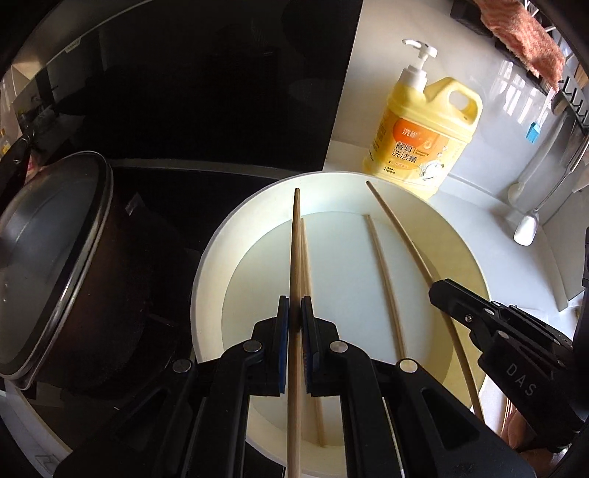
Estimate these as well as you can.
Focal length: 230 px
(1) From the camera, how far is the spot at [319, 343], in cm? Number only.
Solution: 8.2
(2) From the camera, how far is the spot at [175, 161], in cm? Number only.
Solution: 33.2
(3) From the camera, how far is the spot at [338, 423], in cm? Number only.
Solution: 15.0
(4) From the camera, how far is the spot at [161, 364], in cm? Number only.
Solution: 14.1
(5) From the camera, how far is the spot at [247, 335], in cm? Number only.
Solution: 18.8
(6) From the camera, how far is the spot at [169, 241], in cm? Number only.
Solution: 20.6
